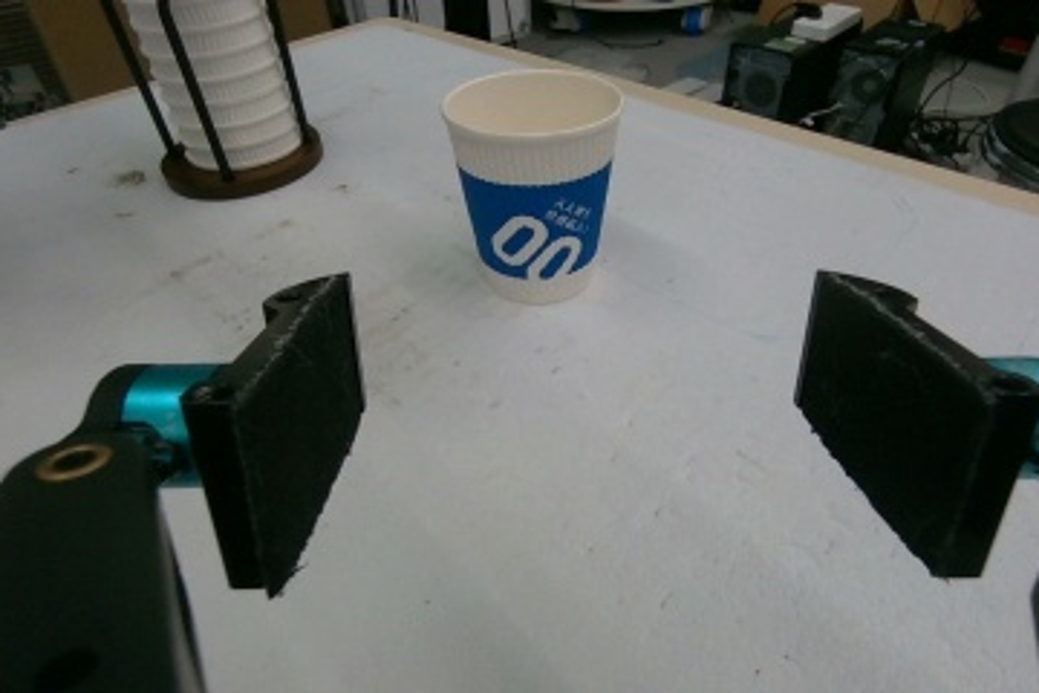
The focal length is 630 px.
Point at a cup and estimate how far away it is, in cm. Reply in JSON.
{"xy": [535, 183], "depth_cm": 26.2}
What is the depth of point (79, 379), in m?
0.29
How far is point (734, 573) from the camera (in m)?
0.20
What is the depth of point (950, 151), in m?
1.72
